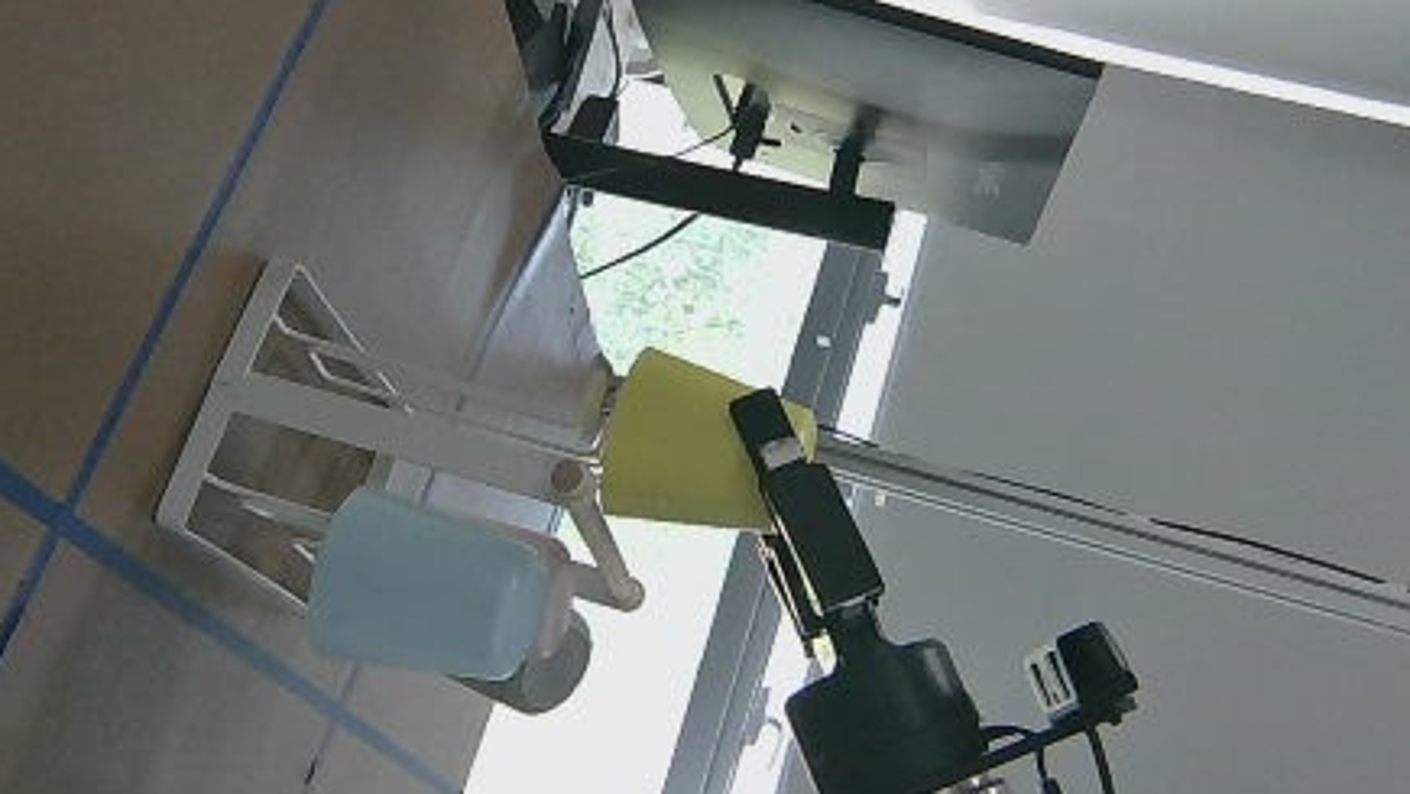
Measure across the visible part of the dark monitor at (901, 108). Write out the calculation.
True size ~ 31.3 cm
Opposite edges: (648, 38), (1066, 154)
Apparent size = sqrt((1066 - 648)**2 + (154 - 38)**2) = 434 px
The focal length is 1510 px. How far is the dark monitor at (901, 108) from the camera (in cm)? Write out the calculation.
Distance from the camera = focal length * true size / apparent size = 1510 * 31.3 / 434 = 108.9 cm
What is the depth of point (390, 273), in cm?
83.8
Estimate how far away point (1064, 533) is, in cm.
131.0
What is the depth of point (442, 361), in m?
0.959
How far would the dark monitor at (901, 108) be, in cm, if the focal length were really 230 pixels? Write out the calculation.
Distance from the camera = focal length * true size / apparent size = 230 * 31.3 / 434 = 16.6 cm
